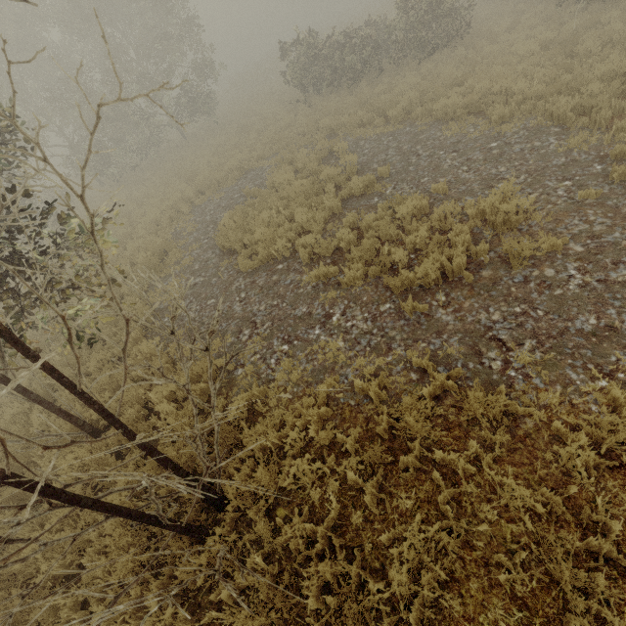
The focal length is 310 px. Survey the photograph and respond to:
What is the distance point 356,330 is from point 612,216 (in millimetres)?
5144

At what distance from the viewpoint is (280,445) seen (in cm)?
508

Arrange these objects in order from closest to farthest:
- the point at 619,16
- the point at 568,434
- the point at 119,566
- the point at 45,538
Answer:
the point at 568,434, the point at 119,566, the point at 45,538, the point at 619,16

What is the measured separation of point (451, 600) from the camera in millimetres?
3230

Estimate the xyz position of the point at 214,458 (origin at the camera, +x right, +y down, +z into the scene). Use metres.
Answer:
(-1.65, 2.44, 5.26)

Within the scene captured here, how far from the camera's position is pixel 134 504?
197 inches

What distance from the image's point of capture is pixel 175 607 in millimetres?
3975

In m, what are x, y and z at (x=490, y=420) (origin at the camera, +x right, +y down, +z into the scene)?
(2.40, 1.44, 4.22)

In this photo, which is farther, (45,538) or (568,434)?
(45,538)

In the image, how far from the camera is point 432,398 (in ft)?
15.4

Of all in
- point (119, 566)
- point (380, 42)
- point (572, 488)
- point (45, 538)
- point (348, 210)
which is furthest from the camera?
point (380, 42)

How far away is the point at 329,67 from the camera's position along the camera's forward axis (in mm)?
18531

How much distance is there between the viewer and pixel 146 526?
4746 mm

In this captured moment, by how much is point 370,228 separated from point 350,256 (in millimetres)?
1319

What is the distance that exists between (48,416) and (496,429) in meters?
9.39

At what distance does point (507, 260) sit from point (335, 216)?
16.8 ft

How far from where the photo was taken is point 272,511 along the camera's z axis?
445cm

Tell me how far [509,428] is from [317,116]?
17.9 meters

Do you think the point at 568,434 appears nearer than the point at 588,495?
No

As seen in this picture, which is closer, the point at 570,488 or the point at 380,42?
the point at 570,488

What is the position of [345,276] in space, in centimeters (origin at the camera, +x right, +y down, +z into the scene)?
(75, -83, 712)

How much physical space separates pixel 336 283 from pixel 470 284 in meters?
2.82

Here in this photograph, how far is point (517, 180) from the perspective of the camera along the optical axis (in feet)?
24.6
